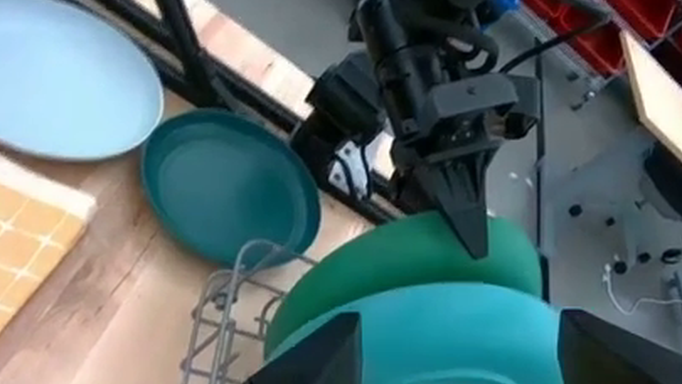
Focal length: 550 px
Q1. Depth to the spot at (477,144), please. [m]
A1. 0.34

Q2. What's the distance from my viewpoint to the spot at (440,137) (m)?
A2. 0.33

Q3. Which is the closer of the two, the spot at (307,22) or the spot at (93,256)?
A3. spot at (93,256)

Q4. How far does the spot at (654,5) lie from the point of view of this shot (m)?
A4. 3.13

Q5. Identify the one closer to the camera: the spot at (628,322) or the spot at (664,101).
A5. spot at (664,101)

Q6. I need the actual distance from the spot at (440,137) to the spot at (628,322), not the on-screen one. [m]
A6. 2.74

Q7. What distance is there between the spot at (307,22) and the spot at (477,144) (m)?
A7. 2.17

